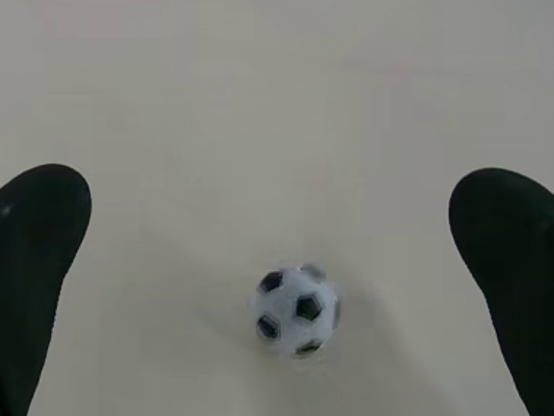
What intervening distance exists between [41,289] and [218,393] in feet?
0.235

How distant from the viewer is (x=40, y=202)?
84 mm

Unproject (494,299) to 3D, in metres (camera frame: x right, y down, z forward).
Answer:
(0.035, 0.015, 0.096)

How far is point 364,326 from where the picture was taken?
0.161 meters

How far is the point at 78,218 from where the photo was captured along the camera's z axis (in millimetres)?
98

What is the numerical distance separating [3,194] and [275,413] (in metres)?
0.087

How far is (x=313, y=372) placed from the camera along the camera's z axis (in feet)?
0.490

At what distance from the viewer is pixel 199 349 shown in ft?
0.488

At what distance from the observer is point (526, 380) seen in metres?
0.085

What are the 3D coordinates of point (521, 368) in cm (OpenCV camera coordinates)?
(3.5, 2.3, 8.6)

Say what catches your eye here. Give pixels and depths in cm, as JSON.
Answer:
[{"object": "soccer ball", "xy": [296, 310], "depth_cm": 14.9}]

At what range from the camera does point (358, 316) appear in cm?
16.3

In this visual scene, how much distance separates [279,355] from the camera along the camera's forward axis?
15.2cm
